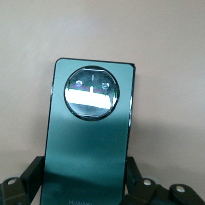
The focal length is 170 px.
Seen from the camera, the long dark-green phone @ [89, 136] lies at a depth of 13.6 centimetres.
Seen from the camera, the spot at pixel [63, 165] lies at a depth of 13.6 centimetres.
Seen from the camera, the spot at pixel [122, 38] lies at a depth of 16.7 centimetres.
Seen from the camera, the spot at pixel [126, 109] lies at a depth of 13.7 centimetres.
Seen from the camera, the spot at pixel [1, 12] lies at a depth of 15.9 centimetres.
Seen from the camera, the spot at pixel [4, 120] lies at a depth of 16.2 centimetres.
